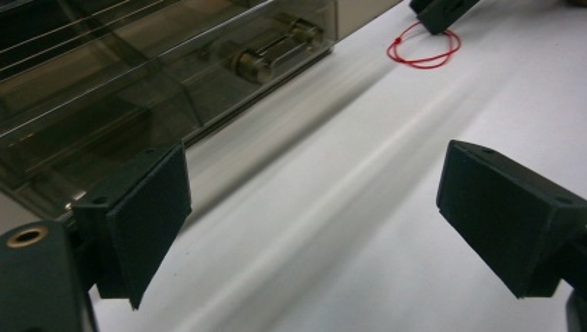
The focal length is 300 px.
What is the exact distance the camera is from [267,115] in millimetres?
220

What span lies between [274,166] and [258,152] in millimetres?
18

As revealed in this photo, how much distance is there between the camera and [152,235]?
0.07 metres

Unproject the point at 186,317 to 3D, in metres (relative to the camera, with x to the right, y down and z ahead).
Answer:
(-0.047, 0.066, 0.131)

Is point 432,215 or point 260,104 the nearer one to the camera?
point 432,215

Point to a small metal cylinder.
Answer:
(249, 65)

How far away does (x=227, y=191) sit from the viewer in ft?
0.58

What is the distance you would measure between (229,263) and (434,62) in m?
0.21

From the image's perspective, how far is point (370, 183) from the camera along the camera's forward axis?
164 millimetres

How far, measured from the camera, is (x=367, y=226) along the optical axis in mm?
147

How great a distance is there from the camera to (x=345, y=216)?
0.500 ft

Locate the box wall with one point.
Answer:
[140,71]

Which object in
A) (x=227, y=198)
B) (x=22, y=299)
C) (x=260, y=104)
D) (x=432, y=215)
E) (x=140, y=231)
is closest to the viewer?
(x=22, y=299)

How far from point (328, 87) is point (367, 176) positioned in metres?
0.09

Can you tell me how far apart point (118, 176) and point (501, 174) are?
3.76 inches

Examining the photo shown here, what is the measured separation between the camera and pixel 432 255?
13.2cm

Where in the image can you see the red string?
(424, 51)

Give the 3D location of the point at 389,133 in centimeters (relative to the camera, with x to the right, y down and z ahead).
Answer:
(6.0, -2.0, 18.7)

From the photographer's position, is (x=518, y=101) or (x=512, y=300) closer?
(x=512, y=300)

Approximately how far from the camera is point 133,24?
0.824 ft
